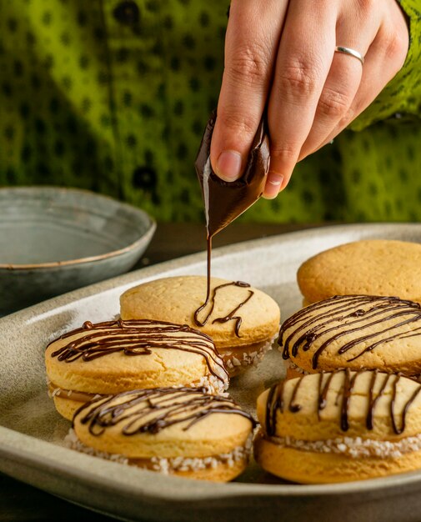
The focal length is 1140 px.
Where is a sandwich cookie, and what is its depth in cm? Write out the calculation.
Location: (167, 433)
Edge pixels: (74, 423), (251, 439)
Size in the image = √((251 - 74)² + (439 - 423)²) = 178 px
Actual size ≈ 5.8 cm
Depth = focal length · actual size / size in the image = 1140 · 5.8 / 178 = 37.1 cm
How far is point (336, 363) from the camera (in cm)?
42.7
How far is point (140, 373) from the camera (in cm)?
41.0
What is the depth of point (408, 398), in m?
0.382
